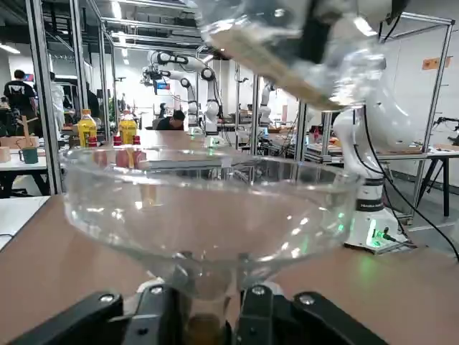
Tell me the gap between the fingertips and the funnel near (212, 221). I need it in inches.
About 3.0in.
